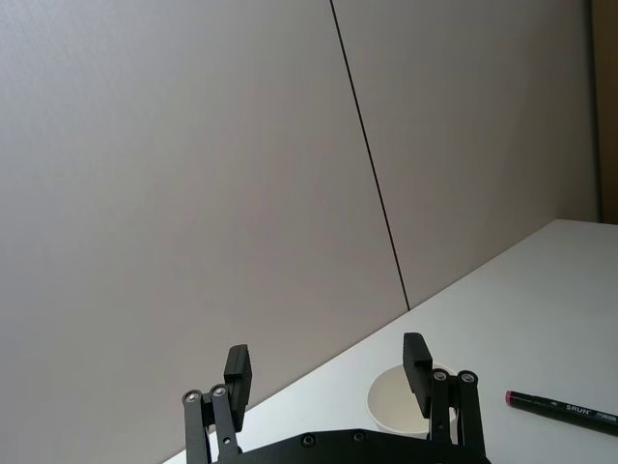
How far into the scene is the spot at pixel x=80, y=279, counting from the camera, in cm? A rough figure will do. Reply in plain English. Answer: About 42 cm from the camera.
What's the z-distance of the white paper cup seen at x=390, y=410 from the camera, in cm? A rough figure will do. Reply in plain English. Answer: The depth is 34 cm.
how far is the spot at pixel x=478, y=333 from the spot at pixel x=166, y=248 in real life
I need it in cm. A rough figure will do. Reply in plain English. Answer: The distance is about 44 cm.
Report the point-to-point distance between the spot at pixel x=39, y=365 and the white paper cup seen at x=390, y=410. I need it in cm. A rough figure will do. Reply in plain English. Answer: Roughly 37 cm in a straight line.
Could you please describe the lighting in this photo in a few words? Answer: Soft and somewhat dim
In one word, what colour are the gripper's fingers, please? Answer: Black
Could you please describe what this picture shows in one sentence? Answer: A black robotic gripper is over a white surface with a round white container and a dark marker on it, next to a plain pale wall or panel with a thin dark seam.
